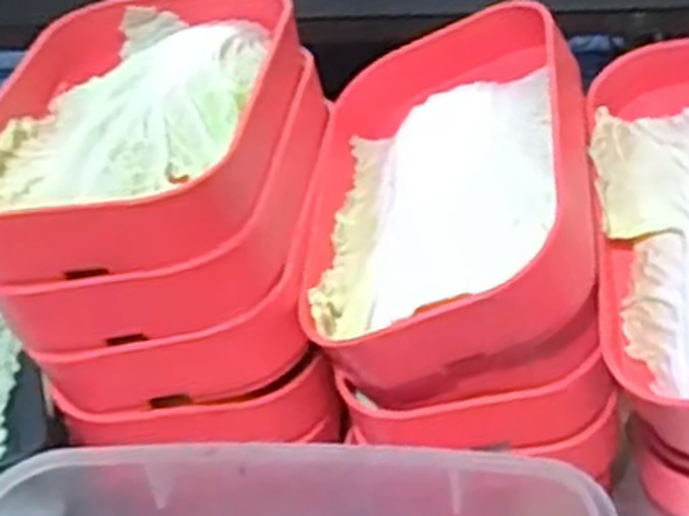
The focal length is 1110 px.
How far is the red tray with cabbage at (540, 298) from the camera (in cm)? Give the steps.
Edge pixels: (449, 24), (449, 400)
Physical size ≈ 16.9 cm
Apparent size = 400 − 24 = 376 px
Distance = focal length × physical size / apparent size = 1110 × 16.9 / 376 = 49.9 cm
